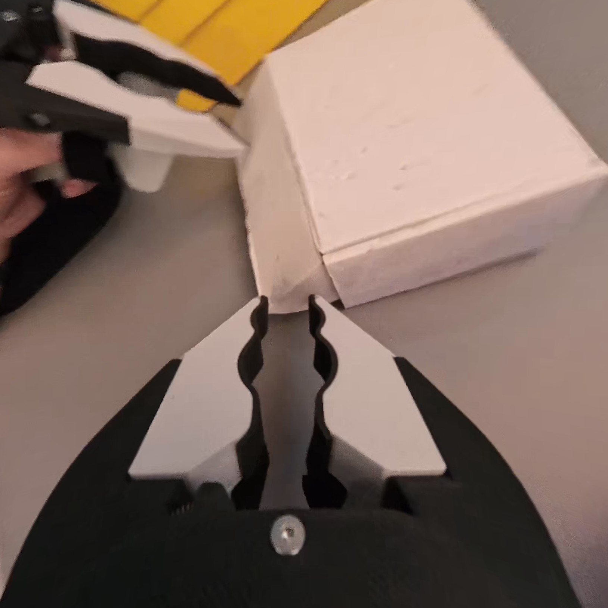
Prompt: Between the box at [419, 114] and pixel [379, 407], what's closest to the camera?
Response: pixel [379, 407]

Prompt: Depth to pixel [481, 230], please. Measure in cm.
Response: 12.9 centimeters

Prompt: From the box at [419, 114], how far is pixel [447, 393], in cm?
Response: 13.0 centimeters

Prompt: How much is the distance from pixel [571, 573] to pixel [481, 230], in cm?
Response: 13.6 centimeters

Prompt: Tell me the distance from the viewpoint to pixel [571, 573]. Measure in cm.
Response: 11.1 centimeters

